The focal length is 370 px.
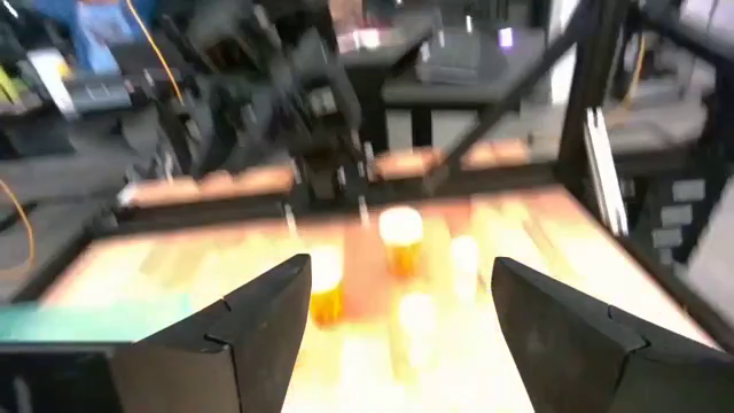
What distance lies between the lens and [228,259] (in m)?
0.494

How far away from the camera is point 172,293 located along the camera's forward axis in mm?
452

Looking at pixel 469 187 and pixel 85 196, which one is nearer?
pixel 469 187

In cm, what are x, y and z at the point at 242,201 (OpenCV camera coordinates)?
(-20.2, -1.4, 58.7)

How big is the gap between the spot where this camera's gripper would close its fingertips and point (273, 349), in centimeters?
4.5

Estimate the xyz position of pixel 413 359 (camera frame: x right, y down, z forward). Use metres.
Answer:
(0.040, 0.139, 0.345)

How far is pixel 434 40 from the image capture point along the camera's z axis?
1.015 meters

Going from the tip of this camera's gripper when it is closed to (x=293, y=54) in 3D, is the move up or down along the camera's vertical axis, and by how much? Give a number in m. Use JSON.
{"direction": "up", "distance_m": 0.161}

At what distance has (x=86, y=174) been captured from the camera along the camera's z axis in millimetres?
2856

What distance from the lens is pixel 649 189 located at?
1.805ft

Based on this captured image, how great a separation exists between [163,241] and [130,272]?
6.5 cm

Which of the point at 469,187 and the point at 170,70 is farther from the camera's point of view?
the point at 170,70

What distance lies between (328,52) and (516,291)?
1.059 feet

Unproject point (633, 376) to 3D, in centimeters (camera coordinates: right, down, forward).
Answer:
(4.0, 2.5, 5.5)

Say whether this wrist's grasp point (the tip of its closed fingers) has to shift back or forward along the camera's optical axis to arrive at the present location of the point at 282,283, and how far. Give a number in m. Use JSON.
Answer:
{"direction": "back", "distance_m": 0.025}

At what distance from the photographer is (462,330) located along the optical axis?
0.365 meters

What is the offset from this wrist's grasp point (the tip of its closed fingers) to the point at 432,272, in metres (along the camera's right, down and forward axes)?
(0.063, 0.054, 0.326)

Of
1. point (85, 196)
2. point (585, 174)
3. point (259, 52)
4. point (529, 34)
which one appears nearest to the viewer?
point (259, 52)

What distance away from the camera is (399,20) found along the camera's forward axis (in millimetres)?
1073

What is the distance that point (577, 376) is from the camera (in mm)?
68

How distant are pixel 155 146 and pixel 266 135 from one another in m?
2.079

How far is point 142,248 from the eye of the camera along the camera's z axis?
53.4 cm

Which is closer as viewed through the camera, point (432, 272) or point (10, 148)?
point (432, 272)

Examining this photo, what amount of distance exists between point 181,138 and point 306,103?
1988 mm

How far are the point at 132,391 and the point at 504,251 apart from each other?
0.454 m

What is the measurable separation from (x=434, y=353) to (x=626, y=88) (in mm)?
3039

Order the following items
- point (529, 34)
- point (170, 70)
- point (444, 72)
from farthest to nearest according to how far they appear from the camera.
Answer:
point (170, 70)
point (529, 34)
point (444, 72)
